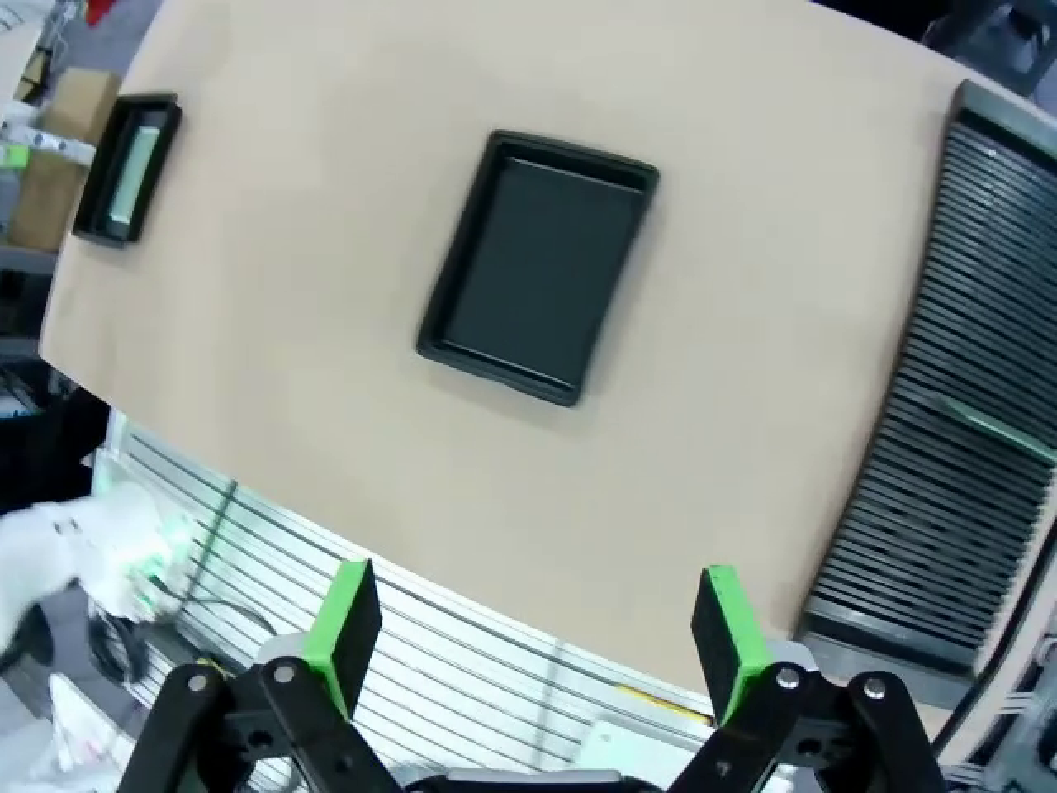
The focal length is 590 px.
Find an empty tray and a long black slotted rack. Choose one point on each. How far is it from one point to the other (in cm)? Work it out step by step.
Empty tray: pixel (537, 266), depth ~ 45.7 cm
Long black slotted rack: pixel (966, 329), depth ~ 36.4 cm
Gap in the image plane ~ 33.4 cm
Depth gap = 45.7 - 36.4 = 9.3 cm
Total distance = sqrt(gap in the image plane**2 + depth gap**2) = sqrt(33.4**2 + 9.3**2) = 34.7 cm
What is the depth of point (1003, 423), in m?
0.358
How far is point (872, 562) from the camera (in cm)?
38.7
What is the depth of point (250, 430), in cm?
52.5
